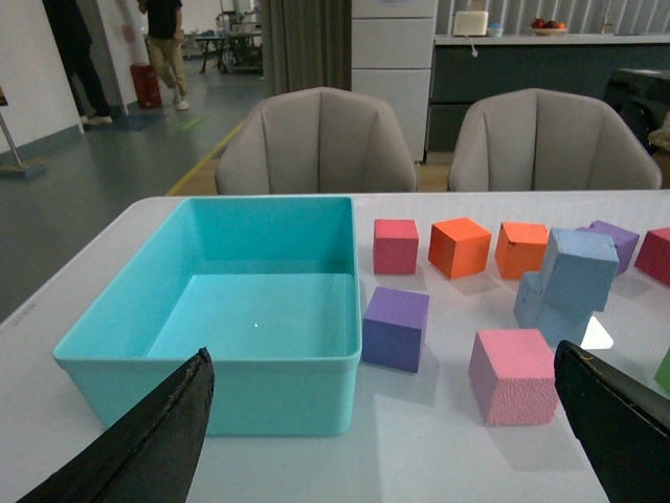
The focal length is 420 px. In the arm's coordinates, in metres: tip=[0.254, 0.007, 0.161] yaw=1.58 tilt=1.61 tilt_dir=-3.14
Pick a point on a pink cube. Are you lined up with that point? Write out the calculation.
Pink cube: at (511, 374)
Going straight down, the gripper lands: below the picture
Error right in the picture ≈ 0.145 m
Error up in the picture ≈ 0.180 m
Picture right, in the arm's axes = (cos(yaw), sin(yaw)) = (cos(1.58), sin(1.58)) = (-0.009, 1.000)
Picture up, in the arm's axes = (-sin(yaw), cos(yaw)) = (-1.000, -0.009)
Move = error right × picture right + error up × picture up = 0.145 × (-0.009, 1.000) + 0.180 × (-1.000, -0.009) = (-0.181, 0.143) m
Goal = tip + move = (0.254, 0.007) + (-0.181, 0.143) = (0.073, 0.150) m
Length of the move = √((-0.181)² + 0.143²) = 0.231 m
Lined up (within 0.02 m)? 0.231 ≥ 0.02, so no
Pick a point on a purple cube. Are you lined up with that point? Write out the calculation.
Purple cube: at (395, 328)
Going straight down, the gripper lands: below the picture
Error right in the picture ≈ 0.057 m
Error up in the picture ≈ 0.248 m
Picture right, in the arm's axes = (cos(yaw), sin(yaw)) = (cos(1.58), sin(1.58)) = (-0.009, 1.000)
Picture up, in the arm's axes = (-sin(yaw), cos(yaw)) = (-1.000, -0.009)
Move = error right × picture right + error up × picture up = 0.057 × (-0.009, 1.000) + 0.248 × (-1.000, -0.009) = (-0.249, 0.055) m
Goal = tip + move = (0.254, 0.007) + (-0.249, 0.055) = (0.005, 0.062) m
Length of the move = √((-0.249)² + 0.055²) = 0.255 m
Lined up (within 0.02 m)? 0.255 ≥ 0.02, so no
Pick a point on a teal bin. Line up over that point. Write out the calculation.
Teal bin: at (277, 398)
Going straight down, the gripper lands: below the picture
Error right in the picture ≈ -0.046 m
Error up in the picture ≈ 0.164 m
Picture right, in the arm's axes = (cos(yaw), sin(yaw)) = (cos(1.58), sin(1.58)) = (-0.009, 1.000)
Picture up, in the arm's axes = (-sin(yaw), cos(yaw)) = (-1.000, -0.009)
Move = error right × picture right + error up × picture up = -0.046 × (-0.009, 1.000) + 0.164 × (-1.000, -0.009) = (-0.164, -0.047) m
Goal = tip + move = (0.254, 0.007) + (-0.164, -0.047) = (0.090, -0.040) m
Length of the move = √((-0.164)² + (-0.047)²) = 0.171 m
Lined up before the move (within 0.02 m)? 0.171 ≥ 0.02, so no
